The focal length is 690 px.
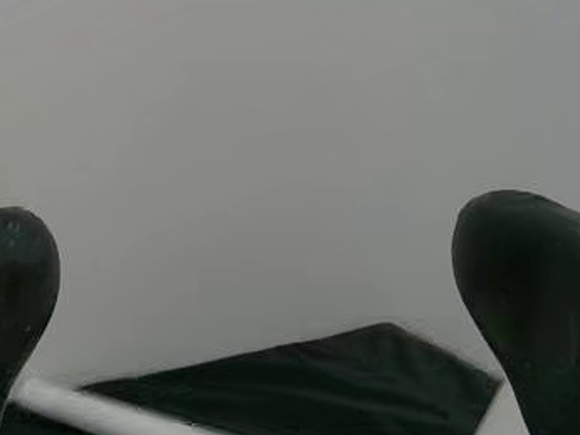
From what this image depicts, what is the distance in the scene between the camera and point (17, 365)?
0.086 m

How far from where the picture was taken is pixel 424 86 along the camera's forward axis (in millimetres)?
787

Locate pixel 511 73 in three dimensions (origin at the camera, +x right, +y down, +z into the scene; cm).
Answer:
(25.6, -17.0, 82.8)

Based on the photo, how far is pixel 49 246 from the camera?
0.093 m

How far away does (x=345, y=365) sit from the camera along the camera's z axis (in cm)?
74.9

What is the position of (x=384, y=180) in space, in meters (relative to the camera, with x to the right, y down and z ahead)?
(0.106, -0.043, 0.809)

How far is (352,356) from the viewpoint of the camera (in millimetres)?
770

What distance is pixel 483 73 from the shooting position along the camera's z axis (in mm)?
814

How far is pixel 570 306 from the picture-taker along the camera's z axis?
0.081 meters

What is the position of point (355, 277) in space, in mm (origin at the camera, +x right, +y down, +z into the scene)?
(76, 71, 840)

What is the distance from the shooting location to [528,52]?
829mm

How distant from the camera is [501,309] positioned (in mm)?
95
